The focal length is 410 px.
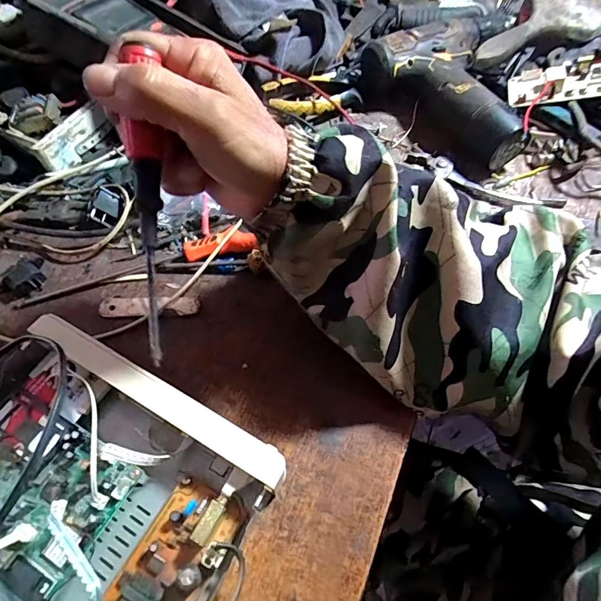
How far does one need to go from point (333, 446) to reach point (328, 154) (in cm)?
20.5

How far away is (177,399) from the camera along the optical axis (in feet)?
0.930

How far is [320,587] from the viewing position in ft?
0.846

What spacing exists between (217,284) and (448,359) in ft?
0.693

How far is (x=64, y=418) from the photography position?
30.0 centimetres

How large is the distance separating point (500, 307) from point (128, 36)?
278 millimetres

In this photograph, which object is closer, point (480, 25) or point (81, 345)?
point (81, 345)

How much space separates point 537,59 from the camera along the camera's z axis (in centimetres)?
48.1

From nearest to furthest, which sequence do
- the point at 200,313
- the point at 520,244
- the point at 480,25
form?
the point at 520,244, the point at 200,313, the point at 480,25

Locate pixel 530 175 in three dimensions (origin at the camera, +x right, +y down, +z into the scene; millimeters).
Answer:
(233, -126, 410)

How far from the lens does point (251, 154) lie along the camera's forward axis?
0.690ft

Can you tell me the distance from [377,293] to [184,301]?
19.1 cm

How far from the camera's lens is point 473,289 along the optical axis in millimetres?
259

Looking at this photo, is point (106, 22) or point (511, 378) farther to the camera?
point (106, 22)

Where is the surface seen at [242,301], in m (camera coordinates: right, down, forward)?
(-0.053, 0.001, 0.368)

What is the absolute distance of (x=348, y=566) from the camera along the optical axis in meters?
0.263

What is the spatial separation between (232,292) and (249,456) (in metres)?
0.155

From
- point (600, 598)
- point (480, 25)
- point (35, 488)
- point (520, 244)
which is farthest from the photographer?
point (480, 25)

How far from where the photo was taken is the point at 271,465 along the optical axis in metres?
0.264

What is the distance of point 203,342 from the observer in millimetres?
346

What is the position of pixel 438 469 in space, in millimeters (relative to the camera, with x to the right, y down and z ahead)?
(192, 234, 562)

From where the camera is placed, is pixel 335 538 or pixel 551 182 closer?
pixel 335 538

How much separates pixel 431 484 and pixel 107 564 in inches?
16.47
